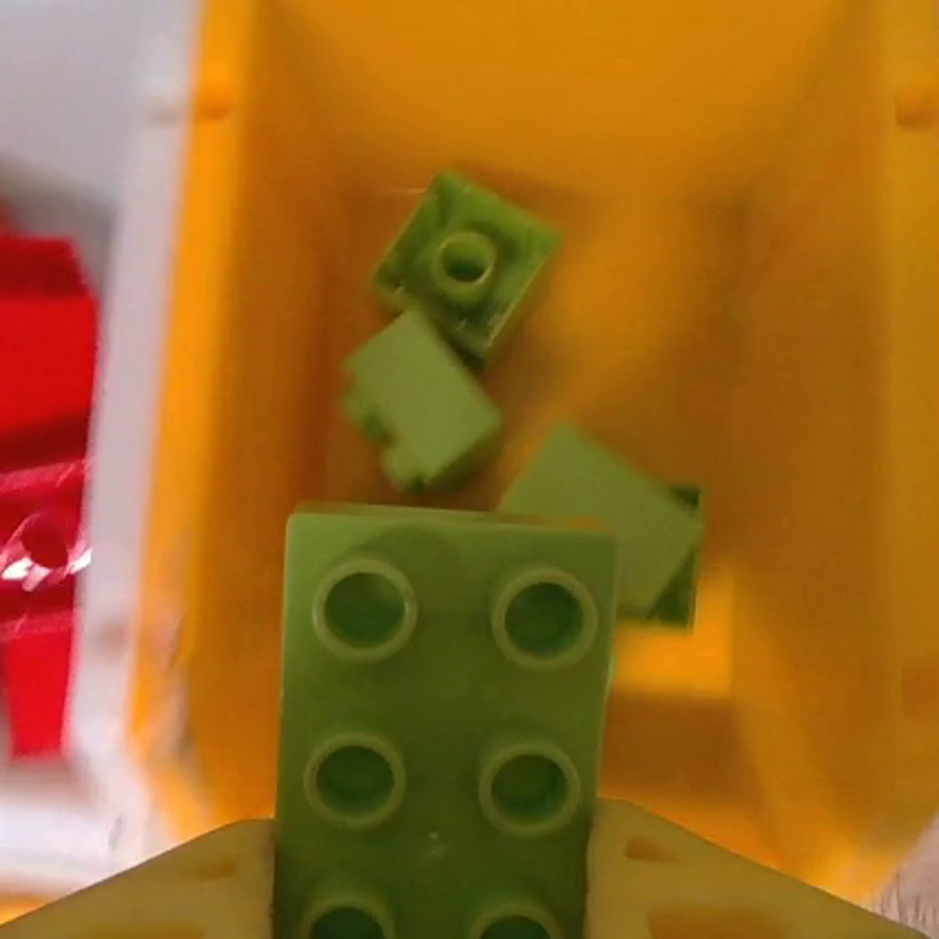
**Question:** Splitting the photo down the middle, which half would be wrong to throw away if the part of the orange-yellow container at (729, 156) is needed, right or left?
**Answer:** Right

**Question:** With pixel columns counted from the left edge, is the centre column minus the orange-yellow container at (729, 156)'s column negative or positive?
**Answer:** Negative

